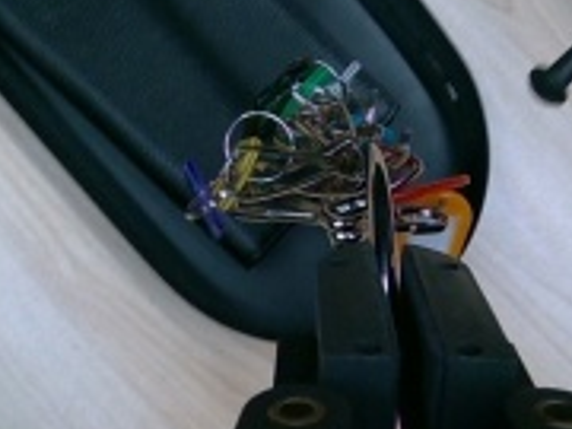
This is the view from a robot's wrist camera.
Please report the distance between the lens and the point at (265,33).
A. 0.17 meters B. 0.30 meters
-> B
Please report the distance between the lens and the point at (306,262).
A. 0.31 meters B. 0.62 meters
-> A
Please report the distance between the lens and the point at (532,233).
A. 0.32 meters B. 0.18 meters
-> A
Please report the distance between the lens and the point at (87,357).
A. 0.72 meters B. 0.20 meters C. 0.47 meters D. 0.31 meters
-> D
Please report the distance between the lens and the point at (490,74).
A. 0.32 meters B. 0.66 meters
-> A
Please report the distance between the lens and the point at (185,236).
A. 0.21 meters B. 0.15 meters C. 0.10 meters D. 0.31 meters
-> D
